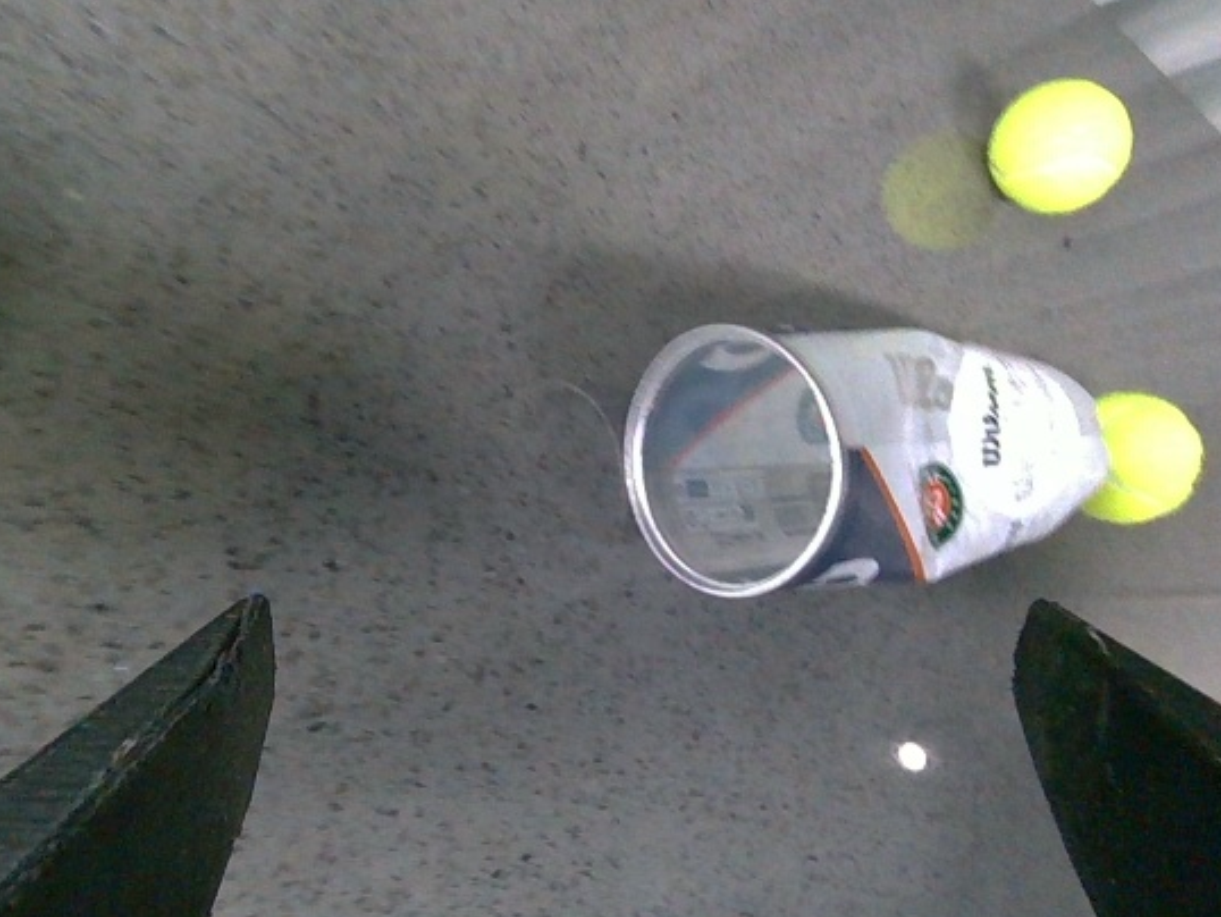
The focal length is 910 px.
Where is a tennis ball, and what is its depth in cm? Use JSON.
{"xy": [1060, 148], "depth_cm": 45.8}
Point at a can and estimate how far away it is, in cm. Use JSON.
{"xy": [904, 455], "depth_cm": 25.5}
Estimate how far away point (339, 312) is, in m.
0.23
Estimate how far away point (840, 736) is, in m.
0.34
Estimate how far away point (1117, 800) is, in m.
0.08
